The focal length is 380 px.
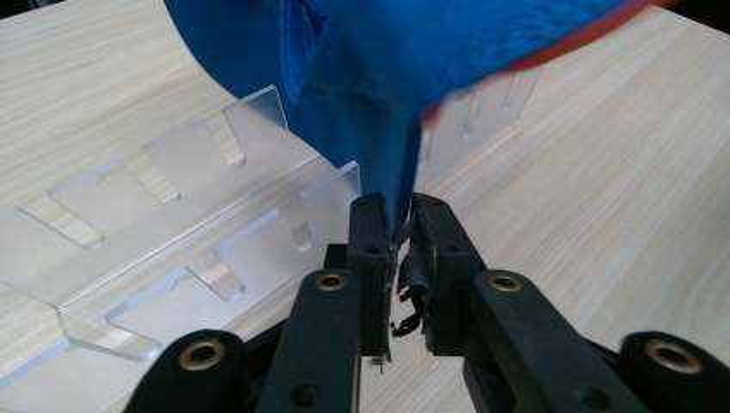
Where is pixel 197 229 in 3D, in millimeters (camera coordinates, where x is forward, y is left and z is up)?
(212, 95, -13)

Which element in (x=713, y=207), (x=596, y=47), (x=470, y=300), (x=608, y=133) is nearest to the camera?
(x=470, y=300)

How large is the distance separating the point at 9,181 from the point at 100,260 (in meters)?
0.110

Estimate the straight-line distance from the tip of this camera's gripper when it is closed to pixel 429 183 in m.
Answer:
0.133

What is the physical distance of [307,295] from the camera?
69mm

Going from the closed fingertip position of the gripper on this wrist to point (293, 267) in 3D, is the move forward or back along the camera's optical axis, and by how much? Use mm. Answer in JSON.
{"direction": "forward", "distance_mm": 73}

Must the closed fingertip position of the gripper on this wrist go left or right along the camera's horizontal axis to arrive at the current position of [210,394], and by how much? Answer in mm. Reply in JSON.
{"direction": "left", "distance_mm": 31}

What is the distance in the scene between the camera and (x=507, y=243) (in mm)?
216

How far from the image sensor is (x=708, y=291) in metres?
0.202

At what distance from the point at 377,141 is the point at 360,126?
0.053ft

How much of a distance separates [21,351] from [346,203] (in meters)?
0.169

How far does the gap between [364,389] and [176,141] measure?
0.142m

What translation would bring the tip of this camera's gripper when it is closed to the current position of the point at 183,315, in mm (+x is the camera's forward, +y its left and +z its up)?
(33, 81, -36)

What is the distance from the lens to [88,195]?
0.158 m

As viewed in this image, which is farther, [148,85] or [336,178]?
[148,85]

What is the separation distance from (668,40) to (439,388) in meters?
0.383

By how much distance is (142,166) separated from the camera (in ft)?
0.793

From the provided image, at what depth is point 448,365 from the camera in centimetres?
17.8

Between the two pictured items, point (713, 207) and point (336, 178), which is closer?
point (336, 178)

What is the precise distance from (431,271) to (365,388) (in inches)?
4.48

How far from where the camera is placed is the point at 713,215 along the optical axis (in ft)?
0.759

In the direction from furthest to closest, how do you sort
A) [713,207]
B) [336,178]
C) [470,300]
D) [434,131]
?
[713,207] → [434,131] → [336,178] → [470,300]

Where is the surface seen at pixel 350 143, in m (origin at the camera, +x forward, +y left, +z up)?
(0.163, 0.006, 0.027)

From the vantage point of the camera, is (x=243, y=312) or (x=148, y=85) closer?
(x=243, y=312)

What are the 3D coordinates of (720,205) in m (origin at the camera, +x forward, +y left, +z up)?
(0.235, -0.225, 0.001)

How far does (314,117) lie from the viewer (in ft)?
0.594

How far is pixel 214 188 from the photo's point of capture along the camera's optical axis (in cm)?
20.3
